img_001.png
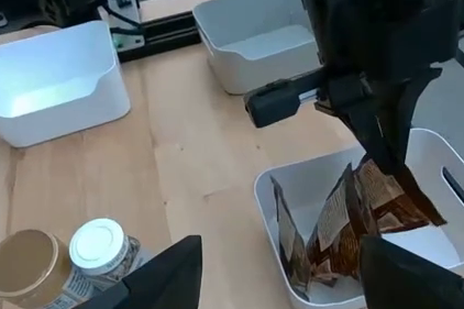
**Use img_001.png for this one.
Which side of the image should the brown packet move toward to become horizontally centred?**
left

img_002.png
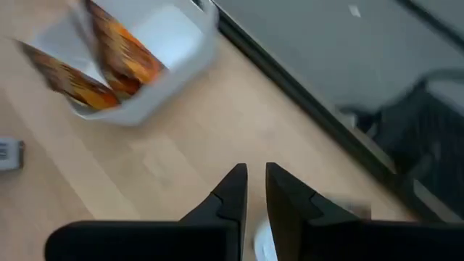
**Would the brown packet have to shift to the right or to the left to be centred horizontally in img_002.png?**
right

